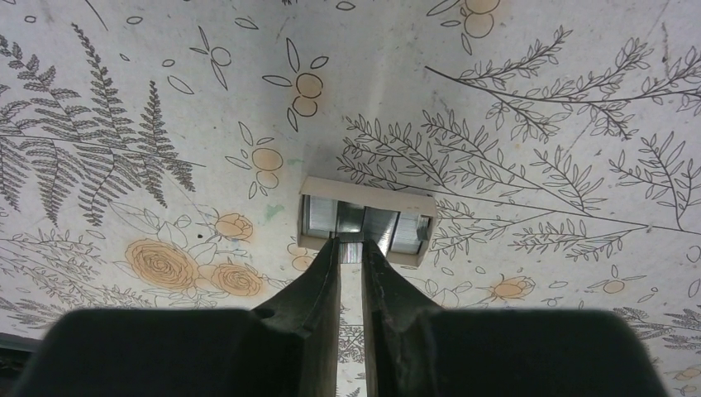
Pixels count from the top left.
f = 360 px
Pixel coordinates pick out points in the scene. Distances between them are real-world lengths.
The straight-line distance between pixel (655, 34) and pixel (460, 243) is 9.9 cm.
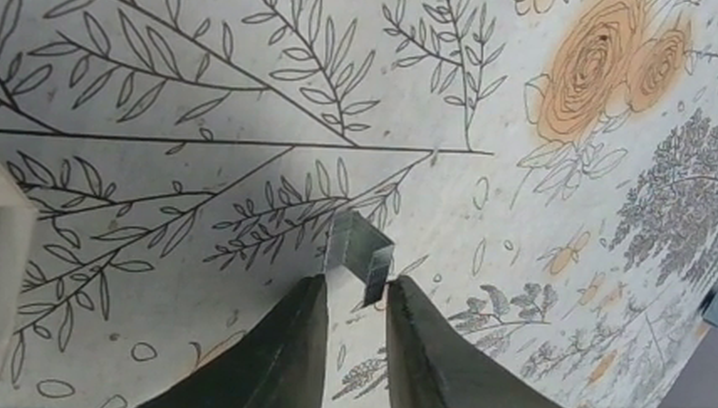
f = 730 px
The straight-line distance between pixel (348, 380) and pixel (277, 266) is 5.7 cm.
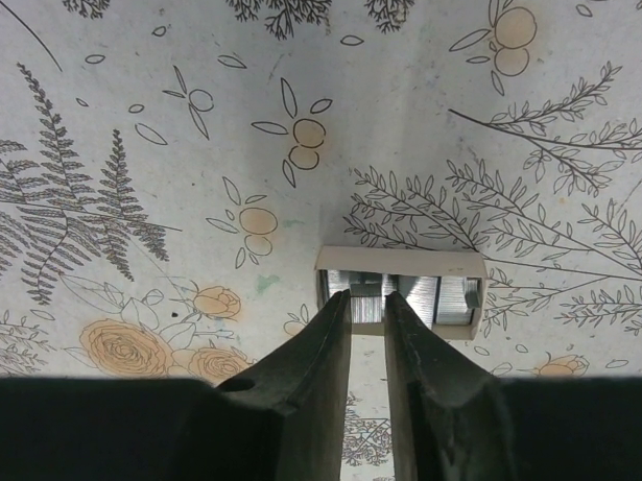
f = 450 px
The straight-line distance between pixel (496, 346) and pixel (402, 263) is 6.1 cm.
